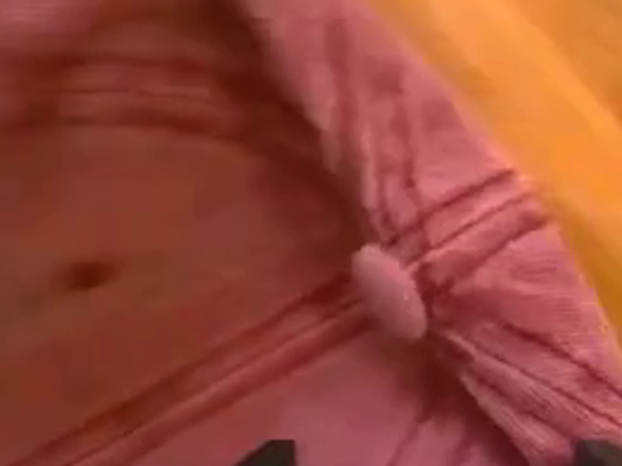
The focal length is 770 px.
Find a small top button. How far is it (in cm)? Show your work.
Pixel: (390, 286)
Opposite edges: (361, 250), (421, 339)
Span in the image = √((421 − 361)² + (339 − 250)²) = 107 px
Real span ≈ 1.9 cm
Distance = focal length × real span / span in the image = 770 × 1.9 / 107 = 13.7 cm
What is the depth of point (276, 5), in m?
0.136
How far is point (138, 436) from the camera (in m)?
0.170
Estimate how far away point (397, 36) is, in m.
0.135
